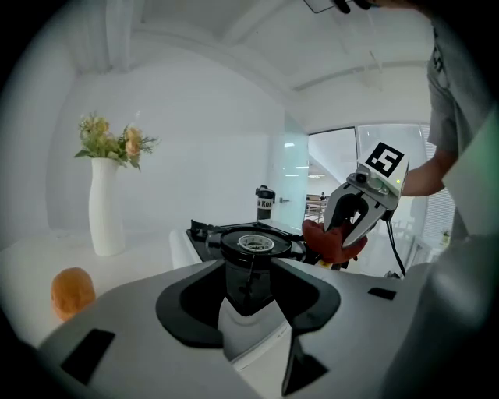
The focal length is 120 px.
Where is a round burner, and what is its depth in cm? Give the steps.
Location: (257, 244)
Edges: (238, 241), (274, 246)
Apparent size = sqrt((274 - 238)**2 + (246 - 241)**2) = 36 px
Real size ~ 6.8 cm
Depth = focal length * real size / apparent size = 120 * 6.8 / 36 = 22.7 cm
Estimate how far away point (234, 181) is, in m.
1.181
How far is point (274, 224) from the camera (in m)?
0.344
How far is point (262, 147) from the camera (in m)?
1.356
